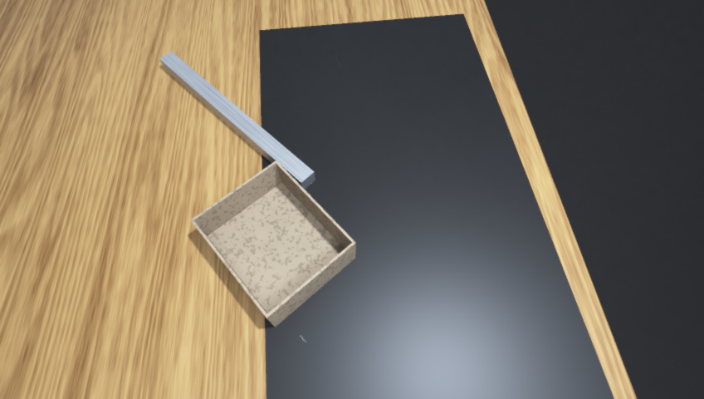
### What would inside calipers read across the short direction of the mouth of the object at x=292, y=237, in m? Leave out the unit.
0.071

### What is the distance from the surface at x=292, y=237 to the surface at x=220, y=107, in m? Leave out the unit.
0.137

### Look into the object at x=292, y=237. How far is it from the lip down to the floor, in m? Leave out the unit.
0.029

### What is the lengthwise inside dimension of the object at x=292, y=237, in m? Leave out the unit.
0.086

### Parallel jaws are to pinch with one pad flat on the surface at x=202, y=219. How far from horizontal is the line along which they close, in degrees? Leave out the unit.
1

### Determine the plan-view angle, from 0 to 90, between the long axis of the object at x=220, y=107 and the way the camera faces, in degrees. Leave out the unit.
47

